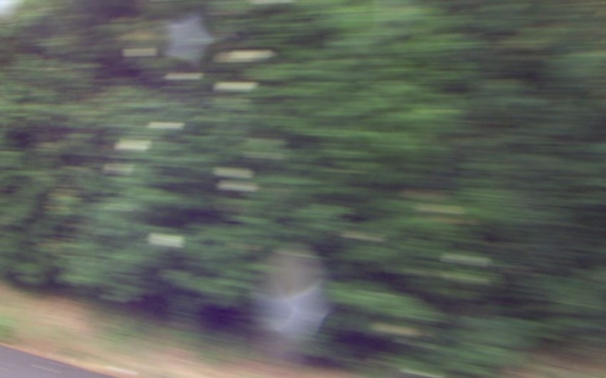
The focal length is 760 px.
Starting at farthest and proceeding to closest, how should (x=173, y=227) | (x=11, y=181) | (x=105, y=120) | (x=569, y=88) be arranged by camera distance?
(x=11, y=181), (x=105, y=120), (x=173, y=227), (x=569, y=88)

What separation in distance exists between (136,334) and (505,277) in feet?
12.2

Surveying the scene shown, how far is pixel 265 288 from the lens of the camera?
700cm

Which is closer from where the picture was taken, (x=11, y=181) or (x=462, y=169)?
(x=462, y=169)

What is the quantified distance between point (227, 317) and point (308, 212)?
2084 mm

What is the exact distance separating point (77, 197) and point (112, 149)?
3.33 feet

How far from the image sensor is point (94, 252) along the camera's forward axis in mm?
8030

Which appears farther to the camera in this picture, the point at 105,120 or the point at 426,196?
the point at 105,120

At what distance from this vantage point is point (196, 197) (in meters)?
6.97

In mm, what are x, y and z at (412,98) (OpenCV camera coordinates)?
(821, -672, 6260)

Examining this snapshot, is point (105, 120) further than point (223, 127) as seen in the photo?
Yes

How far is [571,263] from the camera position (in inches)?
276

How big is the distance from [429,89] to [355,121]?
0.63 m

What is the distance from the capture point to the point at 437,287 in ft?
21.5

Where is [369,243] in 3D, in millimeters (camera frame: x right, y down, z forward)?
(535, 447, 6608)

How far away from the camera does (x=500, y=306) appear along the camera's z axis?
306 inches

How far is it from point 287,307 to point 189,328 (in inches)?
51.5

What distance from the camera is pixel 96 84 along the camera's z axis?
25.3 feet

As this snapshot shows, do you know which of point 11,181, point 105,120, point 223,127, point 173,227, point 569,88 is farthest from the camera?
point 11,181

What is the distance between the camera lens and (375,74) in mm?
6224

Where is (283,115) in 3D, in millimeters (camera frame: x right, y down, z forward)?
(-184, -586, 6437)

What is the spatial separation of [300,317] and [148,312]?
83.6 inches

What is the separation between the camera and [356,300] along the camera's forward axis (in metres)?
6.47
